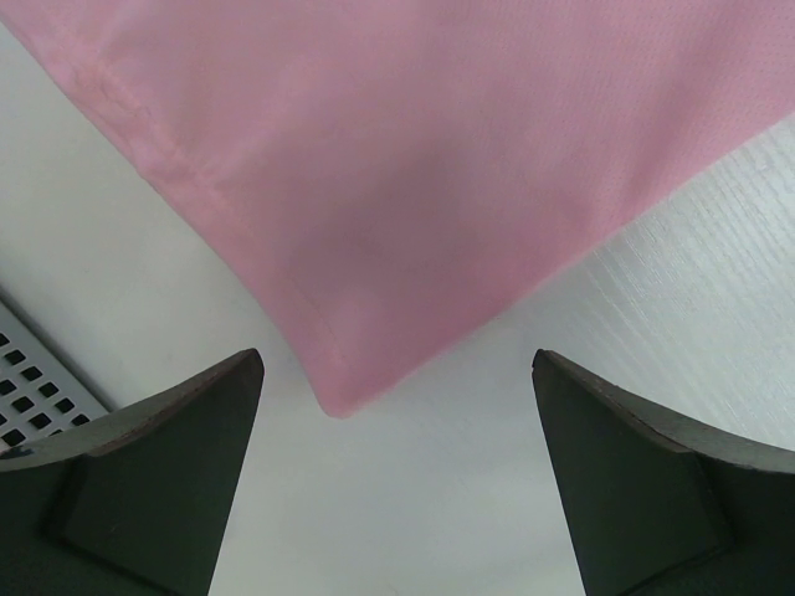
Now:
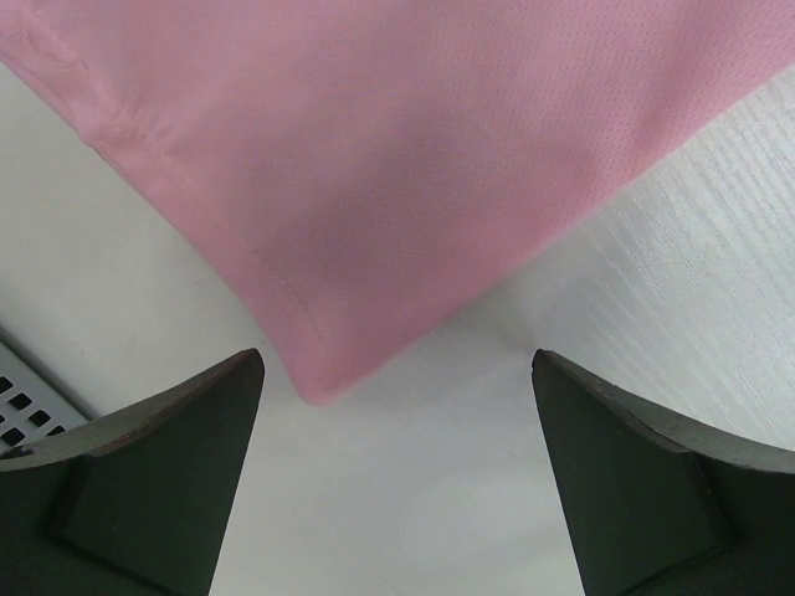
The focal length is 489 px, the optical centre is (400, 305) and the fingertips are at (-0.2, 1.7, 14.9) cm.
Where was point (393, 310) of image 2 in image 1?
[408, 333]
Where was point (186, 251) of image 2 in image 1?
[225, 273]
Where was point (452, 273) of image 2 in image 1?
[463, 303]
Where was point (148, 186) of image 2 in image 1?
[194, 216]
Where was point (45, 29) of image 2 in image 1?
[116, 81]
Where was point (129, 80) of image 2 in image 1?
[186, 125]
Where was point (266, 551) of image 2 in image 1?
[276, 556]
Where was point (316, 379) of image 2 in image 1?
[337, 394]
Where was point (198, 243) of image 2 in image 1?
[235, 267]
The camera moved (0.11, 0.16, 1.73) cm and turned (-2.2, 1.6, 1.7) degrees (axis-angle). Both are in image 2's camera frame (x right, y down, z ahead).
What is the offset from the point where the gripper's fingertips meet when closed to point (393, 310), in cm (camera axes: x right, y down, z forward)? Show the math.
Match in image 1: (408, 333)
Lens distortion: small
Without the rotation = (408, 333) rotated by (2.2, -1.6, -1.7) degrees = (395, 314)
Disparity in y = 314 − 310 = 4 px, too small to triangulate
Estimated depth ≈ 16.1 cm
Right of the camera = (x − centre x) × depth / focal length = (393 − 400) × 16.1 / 489 = -0.2 cm
Down from the camera = (y − centre y) × depth / focal length = (310 − 305) × 16.1 / 489 = 0.2 cm
From the fingertips = (right, down, depth) − fingertips = (-0.2, 0.2, 16.1) − (-0.2, 1.7, 14.9) = (0.0, -1.5, 1.2) cm
If I closed now, would that point be between the fingertips? no
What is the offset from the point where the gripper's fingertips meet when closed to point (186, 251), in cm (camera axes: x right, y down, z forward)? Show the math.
Match in image 1: (225, 273)
Lens distortion: small
Without the rotation = (225, 273) rotated by (2.2, -1.6, -1.7) degrees = (208, 259)
Disparity in x = 208 − 186 = 22 px
Pixels from centre = 208 − 400 = -192 px
Depth = (focal length × move right − pixels from centre × move ahead) / disparity = (489 × 0.11 − (-192) × 1.73) / 22 = (53.79 − (-332.16)) / 22 = 385.95 / 22 = 17.5 cm
Right of the camera = (x − centre x) × depth / focal length = (186 − 400) × 17.5 / 489 = -7.7 cm
Down from the camera = (y − centre y) × depth / focal length = (251 − 305) × 17.5 / 489 = -1.9 cm
From the fingertips = (right, down, depth) − fingertips = (-7.7, -1.9, 17.5) − (-0.2, 1.7, 14.9) = (-7.5, -3.6, 2.6) cm
If I closed now, would that point be between the fingertips? no
